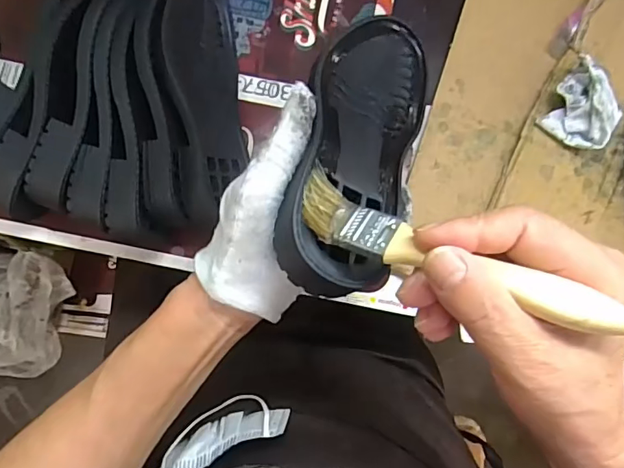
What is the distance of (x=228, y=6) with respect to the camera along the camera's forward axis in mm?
411

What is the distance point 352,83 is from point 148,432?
0.232 m

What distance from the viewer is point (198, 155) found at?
349 mm

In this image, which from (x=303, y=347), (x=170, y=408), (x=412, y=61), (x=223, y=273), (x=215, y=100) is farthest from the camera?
(x=303, y=347)

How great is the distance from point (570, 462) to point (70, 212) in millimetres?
337

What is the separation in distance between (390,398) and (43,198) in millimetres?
308

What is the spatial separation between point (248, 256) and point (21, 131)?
0.212 meters

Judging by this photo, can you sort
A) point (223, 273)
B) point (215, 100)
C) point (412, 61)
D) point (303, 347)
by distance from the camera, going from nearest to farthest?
point (223, 273)
point (412, 61)
point (215, 100)
point (303, 347)

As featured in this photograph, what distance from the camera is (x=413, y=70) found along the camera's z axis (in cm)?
32.9

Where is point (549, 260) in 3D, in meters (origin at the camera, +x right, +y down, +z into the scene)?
(0.090, 0.010, 0.182)

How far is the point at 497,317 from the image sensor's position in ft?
0.573

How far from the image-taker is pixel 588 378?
18.1 cm

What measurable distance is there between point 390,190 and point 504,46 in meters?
0.233

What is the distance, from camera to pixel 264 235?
0.241 meters

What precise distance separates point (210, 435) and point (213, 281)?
0.155 metres

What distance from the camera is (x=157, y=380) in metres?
0.268

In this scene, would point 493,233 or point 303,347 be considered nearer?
point 493,233

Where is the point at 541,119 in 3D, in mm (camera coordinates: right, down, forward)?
(184, -91, 383)

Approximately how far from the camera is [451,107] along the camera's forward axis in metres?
0.394

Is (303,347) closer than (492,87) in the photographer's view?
No

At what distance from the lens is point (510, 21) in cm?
40.8

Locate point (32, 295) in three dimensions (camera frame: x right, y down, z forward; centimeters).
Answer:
(-51.7, 11.5, 94.3)

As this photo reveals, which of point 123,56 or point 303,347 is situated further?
point 303,347
